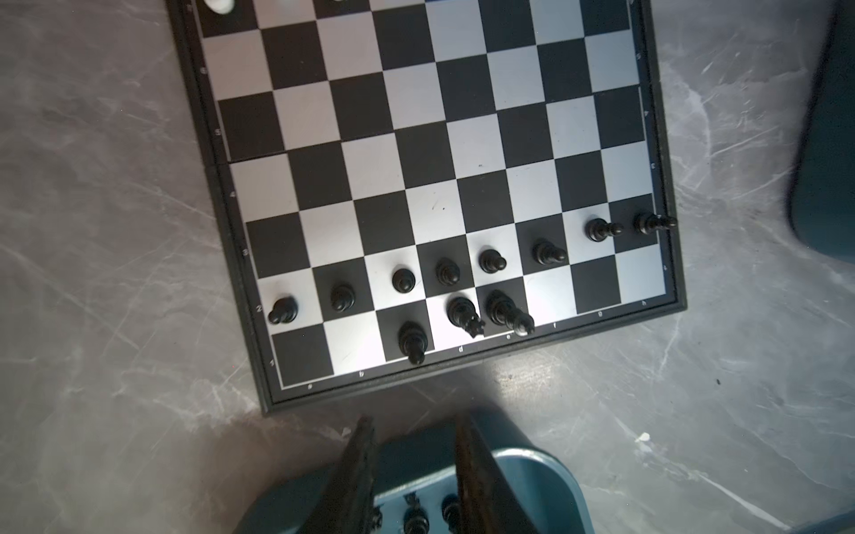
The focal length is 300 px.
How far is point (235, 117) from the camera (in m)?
0.19
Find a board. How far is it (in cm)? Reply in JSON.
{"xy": [411, 132], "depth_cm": 20.0}
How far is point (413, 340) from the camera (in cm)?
20.0
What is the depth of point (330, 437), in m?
0.23
